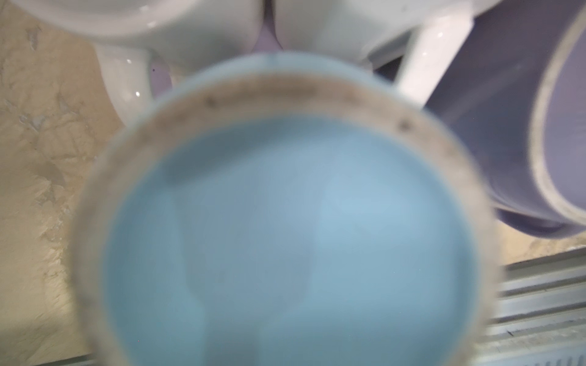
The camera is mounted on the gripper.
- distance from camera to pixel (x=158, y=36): 6.2 centimeters
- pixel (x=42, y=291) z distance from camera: 17.4 centimeters
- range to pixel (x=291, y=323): 6.3 centimeters
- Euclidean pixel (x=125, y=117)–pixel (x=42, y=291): 20.8 centimeters
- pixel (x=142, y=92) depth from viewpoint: 7.1 centimeters
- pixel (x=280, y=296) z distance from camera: 6.4 centimeters
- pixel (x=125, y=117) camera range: 7.5 centimeters
